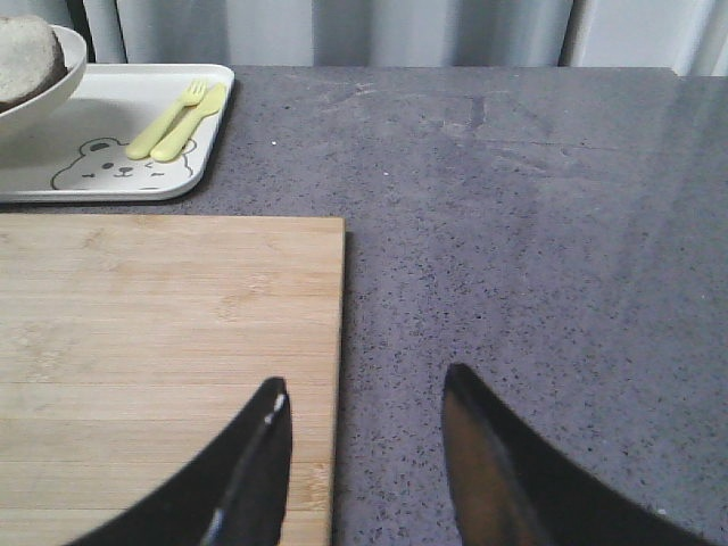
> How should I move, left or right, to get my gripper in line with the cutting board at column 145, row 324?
left
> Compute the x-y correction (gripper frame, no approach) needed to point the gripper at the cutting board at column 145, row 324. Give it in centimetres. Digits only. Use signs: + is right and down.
-13.0, 8.0
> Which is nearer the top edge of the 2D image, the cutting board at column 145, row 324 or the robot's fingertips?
the cutting board at column 145, row 324
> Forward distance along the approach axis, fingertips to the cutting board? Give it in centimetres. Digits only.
19.6
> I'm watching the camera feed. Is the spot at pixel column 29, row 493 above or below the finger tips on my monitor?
below
